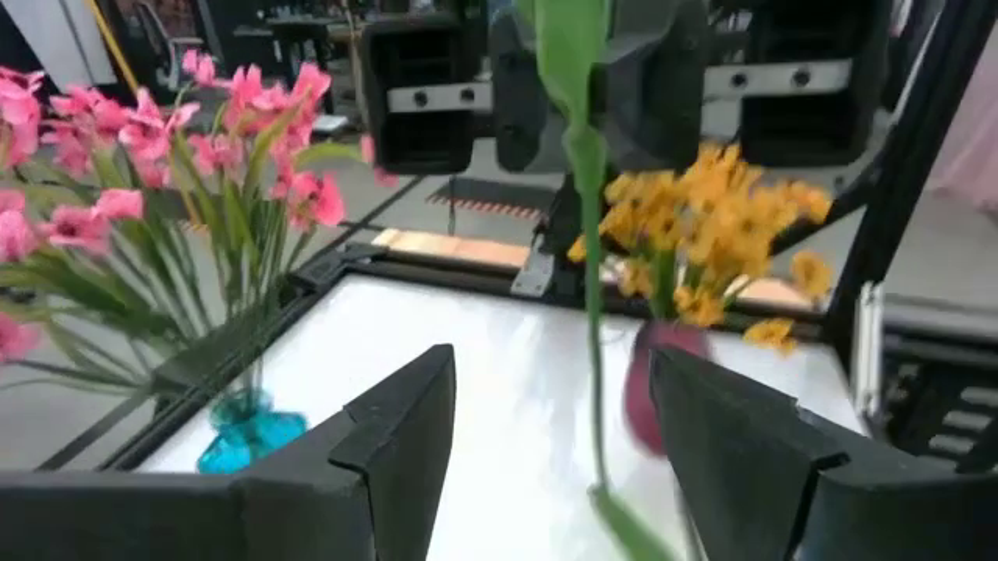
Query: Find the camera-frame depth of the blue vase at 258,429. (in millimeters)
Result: About 421 mm.
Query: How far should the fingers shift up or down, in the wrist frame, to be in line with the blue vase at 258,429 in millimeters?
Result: Just 202 mm down.
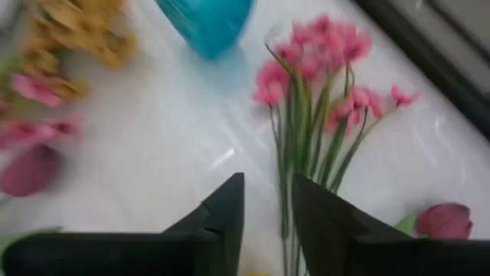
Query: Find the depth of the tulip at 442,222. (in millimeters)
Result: About 204 mm.
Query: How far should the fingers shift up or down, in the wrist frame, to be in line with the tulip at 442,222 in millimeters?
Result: Just 82 mm down.
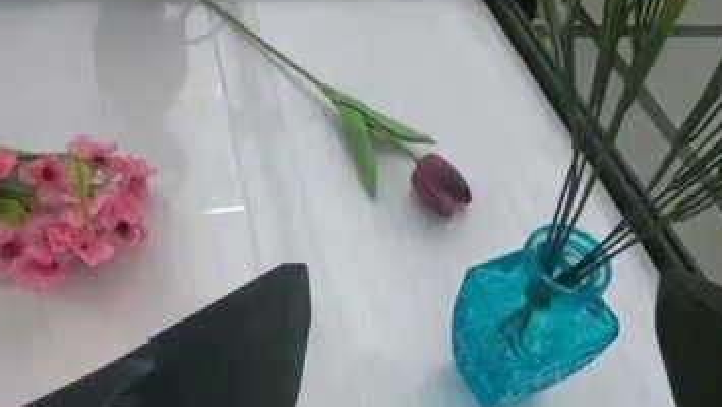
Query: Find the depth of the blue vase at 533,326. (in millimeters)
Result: About 345 mm.
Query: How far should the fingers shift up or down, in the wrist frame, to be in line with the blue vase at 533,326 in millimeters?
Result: Just 140 mm down.
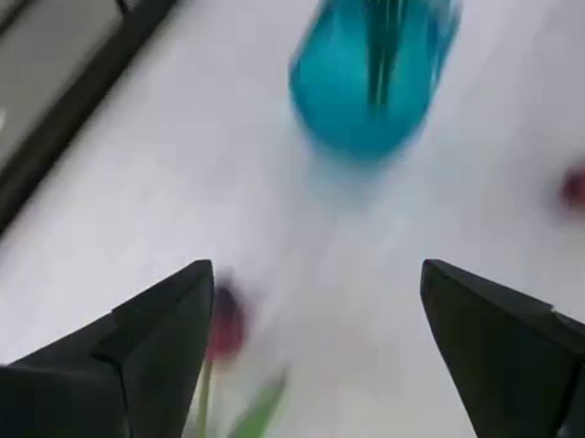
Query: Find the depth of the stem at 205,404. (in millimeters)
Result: About 237 mm.
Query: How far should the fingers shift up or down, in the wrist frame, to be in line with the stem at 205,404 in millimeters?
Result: Just 129 mm down.
